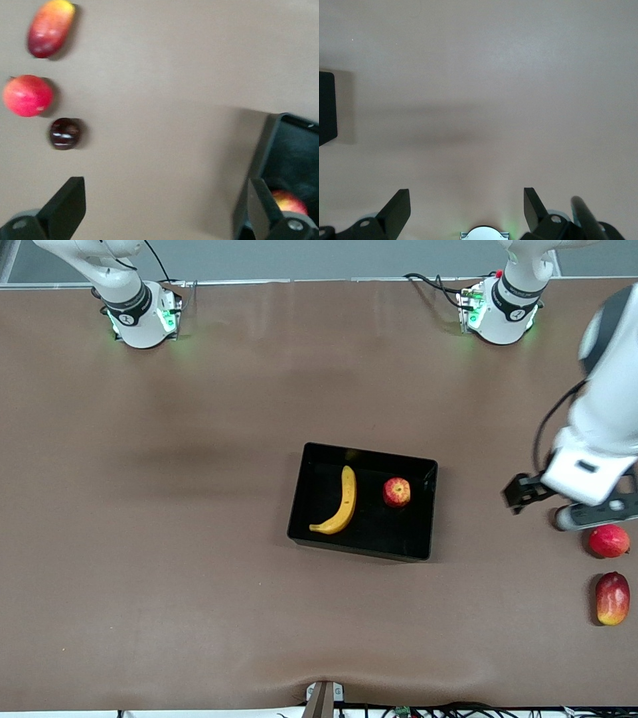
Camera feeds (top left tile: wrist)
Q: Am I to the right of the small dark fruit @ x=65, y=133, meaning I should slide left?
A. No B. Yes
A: B.
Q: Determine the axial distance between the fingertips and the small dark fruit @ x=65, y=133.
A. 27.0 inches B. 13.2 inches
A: B.
